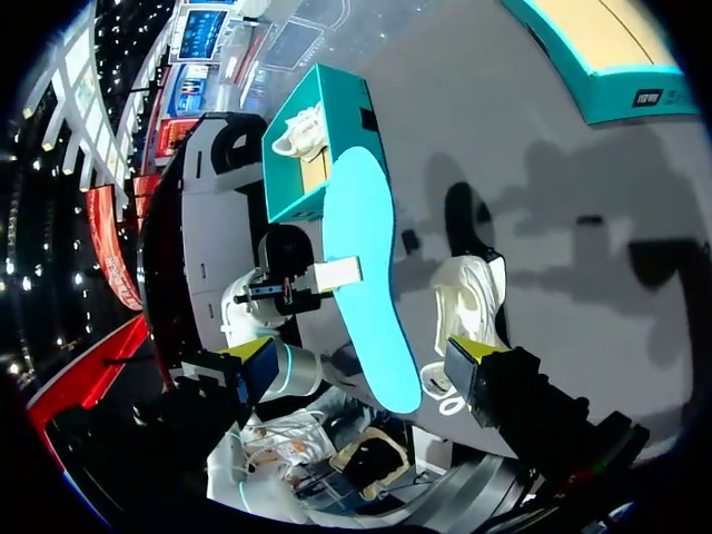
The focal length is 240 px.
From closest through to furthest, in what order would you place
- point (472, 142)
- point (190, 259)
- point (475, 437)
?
point (472, 142), point (475, 437), point (190, 259)

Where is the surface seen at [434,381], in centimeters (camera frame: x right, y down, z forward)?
(9.9, 16.8, 27.4)

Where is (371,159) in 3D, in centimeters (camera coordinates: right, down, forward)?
(0.9, -8.8, 20.3)

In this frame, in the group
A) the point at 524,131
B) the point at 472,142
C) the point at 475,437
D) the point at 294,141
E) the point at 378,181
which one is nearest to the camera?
the point at 378,181

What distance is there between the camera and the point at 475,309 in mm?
326

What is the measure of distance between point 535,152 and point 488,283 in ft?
0.674

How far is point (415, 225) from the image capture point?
1.458 ft

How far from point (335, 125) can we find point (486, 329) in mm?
424

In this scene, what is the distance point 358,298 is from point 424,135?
0.344 meters

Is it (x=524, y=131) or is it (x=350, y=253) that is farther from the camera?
(x=524, y=131)

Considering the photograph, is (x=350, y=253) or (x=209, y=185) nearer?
(x=350, y=253)

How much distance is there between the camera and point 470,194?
348 mm

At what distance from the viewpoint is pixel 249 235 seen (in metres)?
2.467

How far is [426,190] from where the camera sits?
41.3 cm

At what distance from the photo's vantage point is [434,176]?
394 millimetres

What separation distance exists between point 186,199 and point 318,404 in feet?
7.671

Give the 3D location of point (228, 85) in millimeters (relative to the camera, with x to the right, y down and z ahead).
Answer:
(-3397, -4390, 4151)

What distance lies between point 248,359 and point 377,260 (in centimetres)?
13.3

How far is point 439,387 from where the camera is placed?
0.853 ft

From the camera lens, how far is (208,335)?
79.17 inches

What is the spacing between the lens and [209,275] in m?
2.114

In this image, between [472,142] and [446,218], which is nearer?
[472,142]

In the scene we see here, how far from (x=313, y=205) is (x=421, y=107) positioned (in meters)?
0.325
